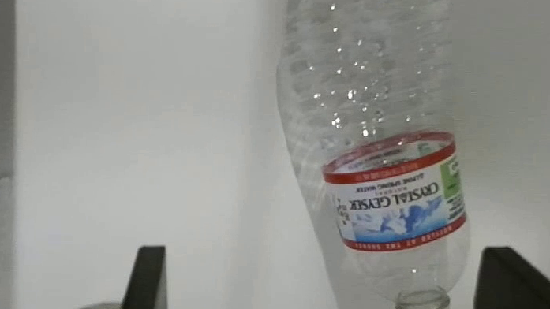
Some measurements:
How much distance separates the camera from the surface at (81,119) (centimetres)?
Approximately 32.9 cm
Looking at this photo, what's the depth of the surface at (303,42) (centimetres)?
Approximately 31.6 cm
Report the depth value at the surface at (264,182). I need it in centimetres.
Approximately 33.6 cm
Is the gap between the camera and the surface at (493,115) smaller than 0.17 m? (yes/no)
No
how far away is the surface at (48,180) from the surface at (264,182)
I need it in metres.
Approximately 0.131 m
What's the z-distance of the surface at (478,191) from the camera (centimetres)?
Approximately 33.3 cm
